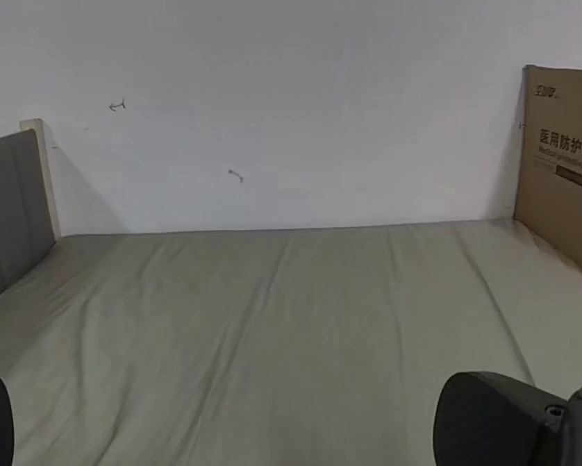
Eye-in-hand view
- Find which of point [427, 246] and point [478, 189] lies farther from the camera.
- Point [478, 189] is deeper.
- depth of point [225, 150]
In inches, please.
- Depth: 42.5 inches.
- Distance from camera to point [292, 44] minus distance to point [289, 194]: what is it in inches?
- Around -6.3 inches, I think.
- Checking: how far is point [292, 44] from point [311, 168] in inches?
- roughly 13.9 inches
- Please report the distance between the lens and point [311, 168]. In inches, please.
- Roughly 44.2 inches.
